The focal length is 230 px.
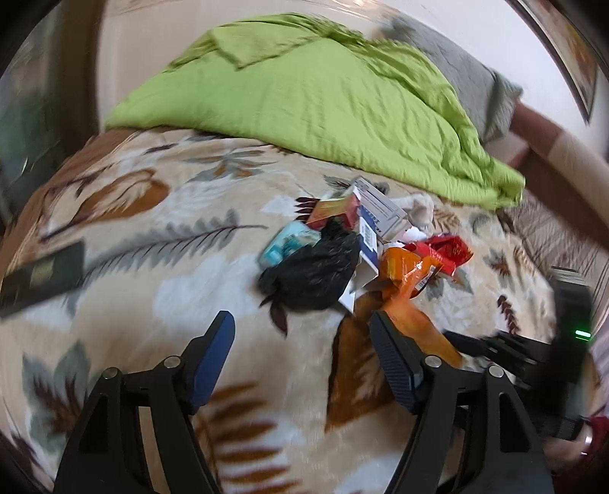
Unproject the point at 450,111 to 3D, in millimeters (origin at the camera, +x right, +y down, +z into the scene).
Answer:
(496, -478, 568)

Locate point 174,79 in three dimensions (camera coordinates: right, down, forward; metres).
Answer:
(-0.311, -0.419, 0.382)

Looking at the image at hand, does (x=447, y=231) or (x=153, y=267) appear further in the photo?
(x=447, y=231)

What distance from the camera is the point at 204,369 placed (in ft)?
0.229

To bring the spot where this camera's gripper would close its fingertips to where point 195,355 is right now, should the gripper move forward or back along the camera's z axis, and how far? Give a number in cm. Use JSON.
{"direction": "back", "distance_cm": 5.9}

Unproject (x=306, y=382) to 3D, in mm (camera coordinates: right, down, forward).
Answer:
(3, 101, 164)

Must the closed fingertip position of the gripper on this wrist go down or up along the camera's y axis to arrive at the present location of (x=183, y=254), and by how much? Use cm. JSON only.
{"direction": "up", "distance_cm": 3.4}

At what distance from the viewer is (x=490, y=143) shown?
73.4cm

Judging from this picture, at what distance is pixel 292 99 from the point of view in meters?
0.438

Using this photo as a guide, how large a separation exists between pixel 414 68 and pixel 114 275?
907mm

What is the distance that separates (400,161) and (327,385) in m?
0.533

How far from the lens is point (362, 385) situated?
17.1 cm

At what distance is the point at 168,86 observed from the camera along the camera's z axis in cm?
37.7

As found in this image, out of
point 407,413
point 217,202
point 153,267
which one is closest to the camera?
point 407,413

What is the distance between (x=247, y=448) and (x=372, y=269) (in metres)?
0.197

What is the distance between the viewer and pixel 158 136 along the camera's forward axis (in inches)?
15.40

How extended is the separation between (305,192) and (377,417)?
32.0 centimetres

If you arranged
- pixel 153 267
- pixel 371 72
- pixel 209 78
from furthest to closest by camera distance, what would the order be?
pixel 371 72 > pixel 209 78 > pixel 153 267

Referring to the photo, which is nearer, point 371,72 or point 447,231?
point 447,231

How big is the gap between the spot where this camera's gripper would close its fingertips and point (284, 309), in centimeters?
8.2

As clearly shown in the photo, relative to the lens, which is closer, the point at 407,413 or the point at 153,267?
the point at 407,413

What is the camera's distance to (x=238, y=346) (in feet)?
0.563

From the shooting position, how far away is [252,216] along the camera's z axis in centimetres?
27.5

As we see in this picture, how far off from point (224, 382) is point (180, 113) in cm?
50.9

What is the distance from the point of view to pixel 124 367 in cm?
12.7

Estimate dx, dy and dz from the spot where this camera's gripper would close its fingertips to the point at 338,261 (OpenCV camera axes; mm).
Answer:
(27, -28, 51)

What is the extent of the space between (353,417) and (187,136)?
54.4 cm
